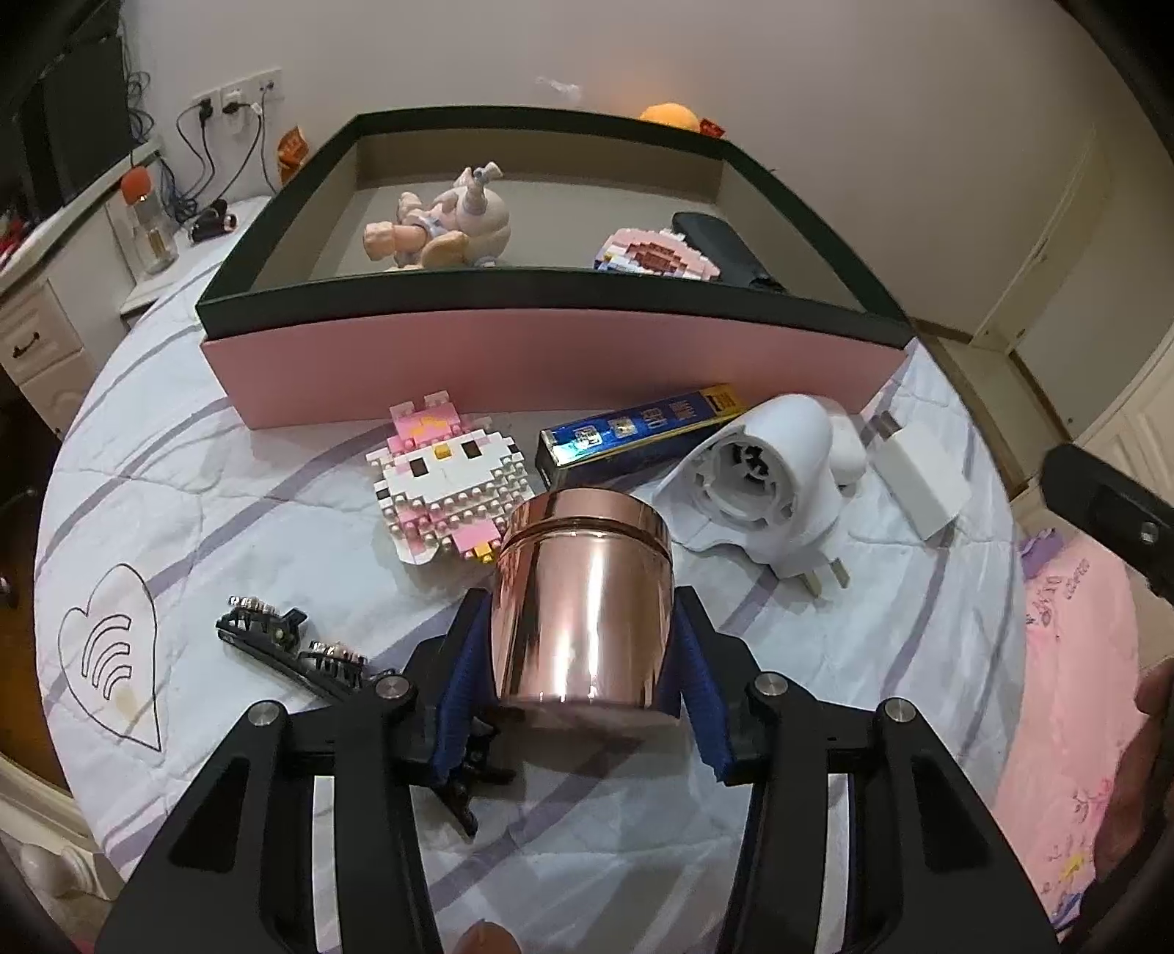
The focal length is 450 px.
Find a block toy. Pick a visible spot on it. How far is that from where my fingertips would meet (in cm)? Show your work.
Where the fingertips would meet: at (576, 601), depth ≈ 13.1 cm
Block toy: at (450, 481), depth ≈ 11.8 cm
Forward = object depth - fingertip depth = 11.8 - 13.1 = -1.3 cm
Right of the fingertips ≈ -3.4 cm
Down from the fingertips ≈ -3.5 cm
Distance = √(forward² + right² + down²) = √((-1.3)² + (-3.4)² + (-3.5)²) = 5.0 cm
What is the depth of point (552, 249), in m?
0.220
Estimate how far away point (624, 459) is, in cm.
14.8
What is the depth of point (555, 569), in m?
0.095
